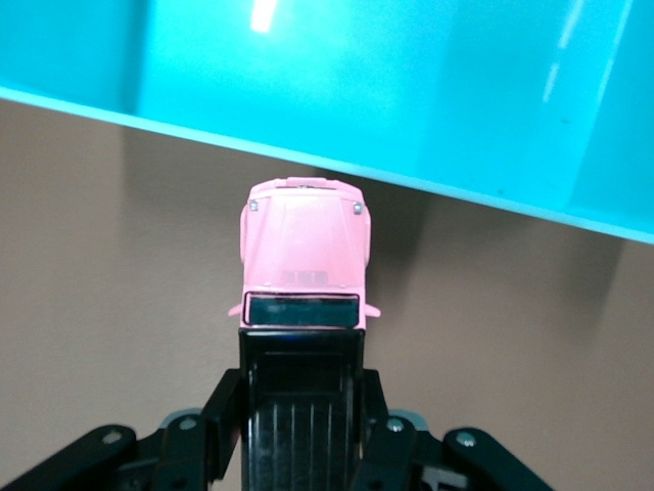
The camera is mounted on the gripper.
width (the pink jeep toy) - 5.0 cm
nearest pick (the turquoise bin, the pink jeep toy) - the pink jeep toy
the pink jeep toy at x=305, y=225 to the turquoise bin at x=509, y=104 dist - 17.5 cm
